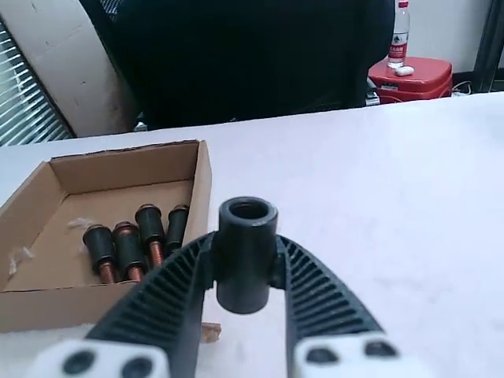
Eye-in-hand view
What's the actual width across the black sleeve, in millimeters? No need to be exact. Use a full sentence.
For the black sleeve, the width is 22 millimetres.

How long is the black sleeve in actual size, in millimeters? No need to be exact. Use a full sentence.
The longest side of the black sleeve is approximately 42 millimetres.

Give the depth of the black sleeve relative to the camera. Measure in millimeters. No need to be exact. Use a full sentence.
The camera is separated from the black sleeve by 112 millimetres.

